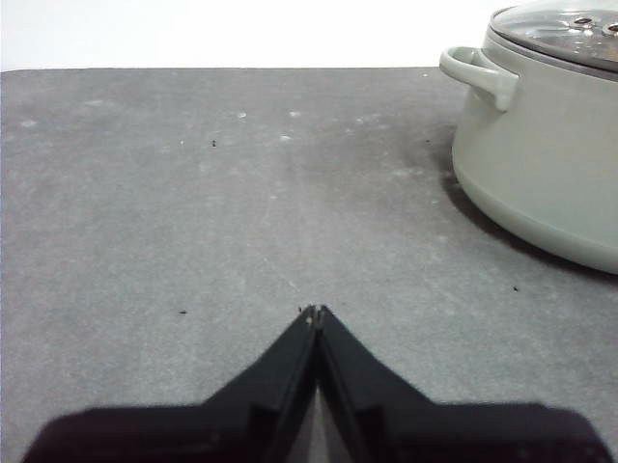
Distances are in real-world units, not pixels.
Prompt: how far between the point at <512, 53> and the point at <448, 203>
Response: 13.4 cm.

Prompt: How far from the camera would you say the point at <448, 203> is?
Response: 38.7 cm.

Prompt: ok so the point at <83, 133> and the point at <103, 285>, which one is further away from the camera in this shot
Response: The point at <83, 133>.

